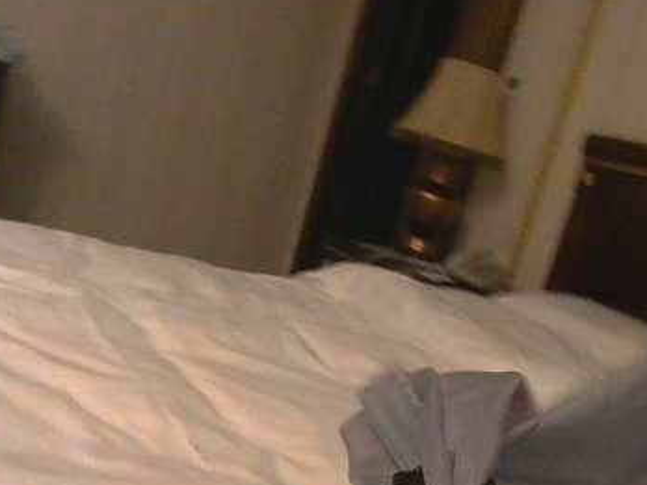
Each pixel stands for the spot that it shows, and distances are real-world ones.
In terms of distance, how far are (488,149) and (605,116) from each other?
41.8cm

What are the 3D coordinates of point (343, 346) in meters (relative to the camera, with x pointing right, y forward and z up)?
(0.035, 1.259, -0.180)

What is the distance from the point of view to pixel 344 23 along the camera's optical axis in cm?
391.9

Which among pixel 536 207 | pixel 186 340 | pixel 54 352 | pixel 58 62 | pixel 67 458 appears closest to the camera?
pixel 67 458

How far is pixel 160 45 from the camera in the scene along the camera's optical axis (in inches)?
137.68

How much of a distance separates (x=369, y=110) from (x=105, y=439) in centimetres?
334.3

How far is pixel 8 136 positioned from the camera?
3285 millimetres

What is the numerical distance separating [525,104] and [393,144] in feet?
3.554

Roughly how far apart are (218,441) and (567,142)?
2142 mm

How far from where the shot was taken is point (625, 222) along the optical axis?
225.6 cm

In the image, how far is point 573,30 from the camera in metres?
2.642

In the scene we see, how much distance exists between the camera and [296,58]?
384.3 centimetres

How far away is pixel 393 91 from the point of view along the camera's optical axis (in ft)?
12.623

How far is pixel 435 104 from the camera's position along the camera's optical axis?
8.746 ft

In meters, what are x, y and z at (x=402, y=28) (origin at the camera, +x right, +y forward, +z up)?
(0.416, 3.874, 1.097)

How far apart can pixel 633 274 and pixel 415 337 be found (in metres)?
1.079

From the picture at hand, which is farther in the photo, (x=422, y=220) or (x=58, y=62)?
(x=58, y=62)

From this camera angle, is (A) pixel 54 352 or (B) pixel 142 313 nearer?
(A) pixel 54 352

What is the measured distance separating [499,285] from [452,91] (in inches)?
28.09

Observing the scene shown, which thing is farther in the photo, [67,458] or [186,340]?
[186,340]

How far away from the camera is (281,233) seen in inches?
159.31

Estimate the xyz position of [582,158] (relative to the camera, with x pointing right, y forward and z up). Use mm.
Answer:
(868, 2413, 281)

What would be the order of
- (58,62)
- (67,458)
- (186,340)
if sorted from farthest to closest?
(58,62)
(186,340)
(67,458)
